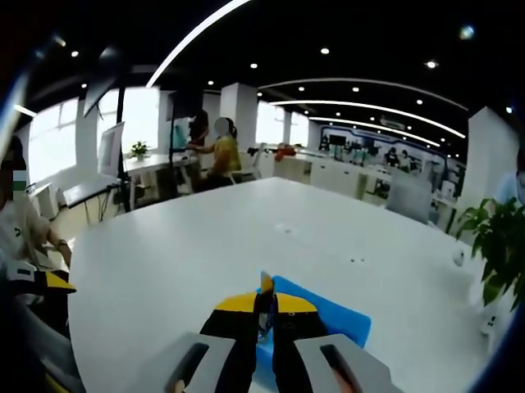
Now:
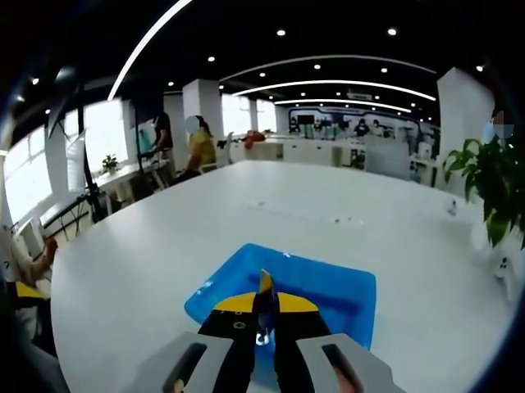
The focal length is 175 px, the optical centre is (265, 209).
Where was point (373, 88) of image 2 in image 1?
[406, 117]
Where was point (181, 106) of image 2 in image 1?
[218, 106]
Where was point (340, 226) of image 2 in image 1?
[352, 265]
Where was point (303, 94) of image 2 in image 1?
[338, 114]
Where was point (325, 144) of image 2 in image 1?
[352, 169]
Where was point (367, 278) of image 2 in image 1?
[364, 322]
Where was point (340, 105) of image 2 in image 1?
[372, 130]
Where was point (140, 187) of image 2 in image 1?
[166, 178]
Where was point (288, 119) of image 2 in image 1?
[320, 137]
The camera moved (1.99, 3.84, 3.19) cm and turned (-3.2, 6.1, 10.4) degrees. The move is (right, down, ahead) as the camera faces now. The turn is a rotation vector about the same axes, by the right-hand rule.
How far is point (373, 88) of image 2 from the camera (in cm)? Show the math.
Same point in image 1: (406, 117)
Lens distortion: too large to triangulate
Depth ≈ 333.1 cm
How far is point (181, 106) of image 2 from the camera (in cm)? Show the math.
Same point in image 1: (218, 106)
Lens distortion: too large to triangulate
Depth ≈ 381.0 cm
